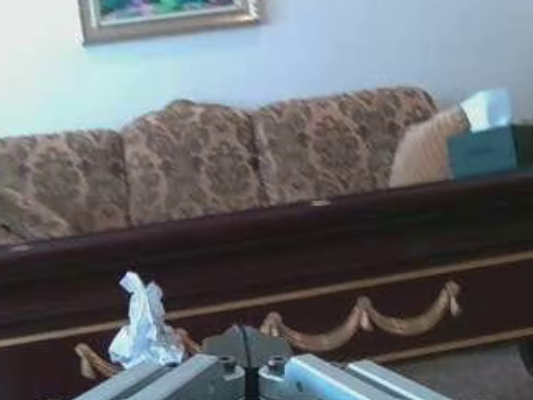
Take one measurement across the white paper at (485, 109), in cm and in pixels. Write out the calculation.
Physical size: about 7.9 cm
Edges: (466, 114), (509, 104)
Apparent size = sqrt((509 - 466)^2 + (114 - 104)^2) = 44 px
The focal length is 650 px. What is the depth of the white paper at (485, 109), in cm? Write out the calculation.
Depth = focal length * physical size / apparent size = 650 * 7.9 / 44 = 116.7 cm
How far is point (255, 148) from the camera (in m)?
2.609
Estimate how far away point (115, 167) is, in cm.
255.5
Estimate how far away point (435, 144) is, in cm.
223.6
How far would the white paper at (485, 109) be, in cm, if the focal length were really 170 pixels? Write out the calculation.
Depth = focal length * physical size / apparent size = 170 * 7.9 / 44 = 30.5 cm
